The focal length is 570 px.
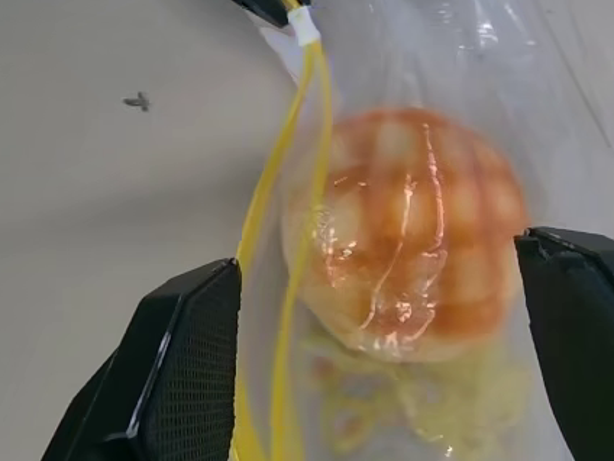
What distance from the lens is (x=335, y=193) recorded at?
0.172 meters

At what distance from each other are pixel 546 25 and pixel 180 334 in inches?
10.40

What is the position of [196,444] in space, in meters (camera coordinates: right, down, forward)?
(-0.014, 0.028, 0.075)

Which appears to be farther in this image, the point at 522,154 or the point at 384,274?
the point at 522,154

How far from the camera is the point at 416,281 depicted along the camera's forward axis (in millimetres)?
172

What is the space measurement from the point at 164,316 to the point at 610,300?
56 millimetres

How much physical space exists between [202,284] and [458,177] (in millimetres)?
113

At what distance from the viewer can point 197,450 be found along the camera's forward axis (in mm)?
76

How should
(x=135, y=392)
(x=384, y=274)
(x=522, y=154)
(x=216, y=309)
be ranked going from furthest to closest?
(x=522, y=154) → (x=384, y=274) → (x=216, y=309) → (x=135, y=392)

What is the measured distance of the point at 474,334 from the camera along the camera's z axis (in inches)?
7.10

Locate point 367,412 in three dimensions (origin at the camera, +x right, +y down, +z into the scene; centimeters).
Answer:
(1.9, 5.9, 18.6)

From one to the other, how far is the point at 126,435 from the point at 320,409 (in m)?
0.128

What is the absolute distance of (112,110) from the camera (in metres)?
0.192

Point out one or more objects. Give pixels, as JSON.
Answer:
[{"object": "clear plastic bag", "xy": [409, 16]}]

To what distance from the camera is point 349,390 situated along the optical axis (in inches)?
7.33

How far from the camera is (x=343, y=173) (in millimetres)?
174

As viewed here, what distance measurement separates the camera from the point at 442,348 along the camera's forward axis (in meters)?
0.179

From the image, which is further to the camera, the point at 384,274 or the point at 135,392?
the point at 384,274
